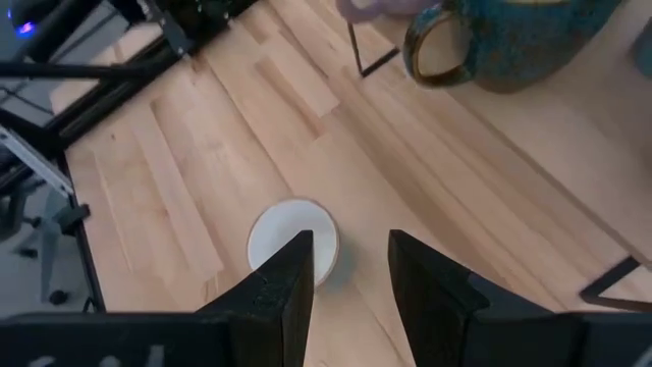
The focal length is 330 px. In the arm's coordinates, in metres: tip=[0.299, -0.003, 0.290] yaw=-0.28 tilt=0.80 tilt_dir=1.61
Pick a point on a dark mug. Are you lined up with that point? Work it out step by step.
Dark mug: pixel (531, 34)
Going straight down, the gripper lands at: (414, 298)
Error right in the image ≈ 0.100 m
Error up in the image ≈ 0.142 m
Image right, in the arm's axes = (cos(yaw), sin(yaw)) = (cos(-0.28), sin(-0.28)) = (0.961, -0.276)
Image up, in the arm's axes = (-sin(yaw), cos(yaw)) = (0.276, 0.961)
Move = error right × image right + error up × image up = 0.100 × (0.961, -0.276) + 0.142 × (0.276, 0.961) = (0.135, 0.109) m
New position = tip + move = (0.299, -0.003) + (0.135, 0.109) = (0.434, 0.106) m
Distance to move = √(0.135² + 0.109²) = 0.174 m
Lined up (within 0.02 m)? 0.174 ≥ 0.02, so no
